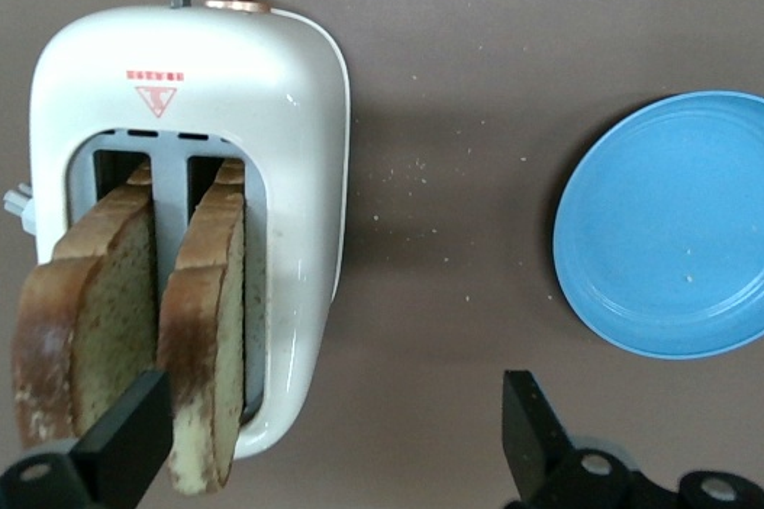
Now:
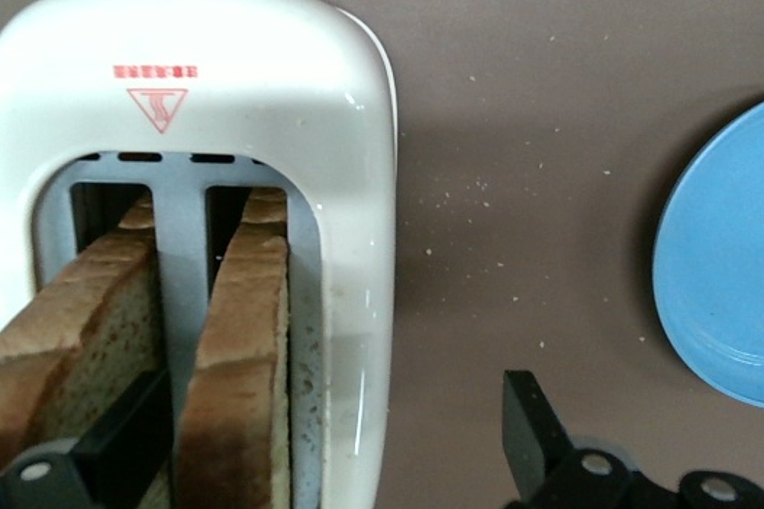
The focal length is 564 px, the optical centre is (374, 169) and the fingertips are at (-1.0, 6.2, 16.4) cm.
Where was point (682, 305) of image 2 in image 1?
[581, 270]
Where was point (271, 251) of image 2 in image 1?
[232, 202]
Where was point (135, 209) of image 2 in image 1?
[138, 171]
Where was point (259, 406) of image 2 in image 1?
[212, 290]
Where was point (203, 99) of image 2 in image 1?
[187, 95]
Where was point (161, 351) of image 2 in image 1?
[154, 271]
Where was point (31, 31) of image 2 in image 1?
[69, 44]
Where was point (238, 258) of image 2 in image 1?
[208, 205]
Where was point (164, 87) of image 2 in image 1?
[161, 86]
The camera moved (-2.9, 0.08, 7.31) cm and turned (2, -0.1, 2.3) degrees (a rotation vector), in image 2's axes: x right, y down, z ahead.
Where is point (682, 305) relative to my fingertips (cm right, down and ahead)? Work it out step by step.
Match in image 1: (581, 270)
Lens distortion: small
With the camera's turn undone = (581, 270) rotated by (-2, 0.1, -2.3) degrees = (588, 282)
Disparity in x = 588 - 682 = -94 px
Pixels from centre = 588 - 374 = 214 px
Depth = (focal length · move right - pixels from centre · move ahead) / disparity = (564 · (-2.9) - 214 · 7.31) / (-94) = (-1635.6 - 1564.34) / (-94) = -3199.94 / (-94) = 34.0 cm
Right of the camera ≈ 18.8 cm
Down from the camera ≈ 8.2 cm
Offset = (right, down, depth) - fingertips = (18.8, 8.2, 34.0) - (-1.0, 6.2, 16.4) = (19.8, 2.0, 17.6) cm
Between the fingers? no
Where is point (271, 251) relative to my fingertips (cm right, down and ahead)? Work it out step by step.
Match in image 1: (232, 202)
Lens distortion: small
With the camera's turn undone = (232, 202) rotated by (-2, 0.1, -2.3) degrees = (234, 227)
Disparity in x = 234 - 271 = -37 px
Pixels from centre = 234 - 374 = -140 px
Depth = (focal length · move right - pixels from centre · move ahead) / disparity = (564 · (-2.9) - (-140) · 7.31) / (-37) = (-1635.6 - (-1023.4)) / (-37) = -612.2 / (-37) = 16.5 cm
Right of the camera = (x - centre x) · depth / focal length = (271 - 374) · 16.5 / 564 = -3.0 cm
Down from the camera = (y - centre y) · depth / focal length = (251 - 169) · 16.5 / 564 = 2.4 cm
Offset = (right, down, depth) - fingertips = (-3.0, 2.4, 16.5) - (-1.0, 6.2, 16.4) = (-2.0, -3.8, 0.1) cm
Between the fingers? no
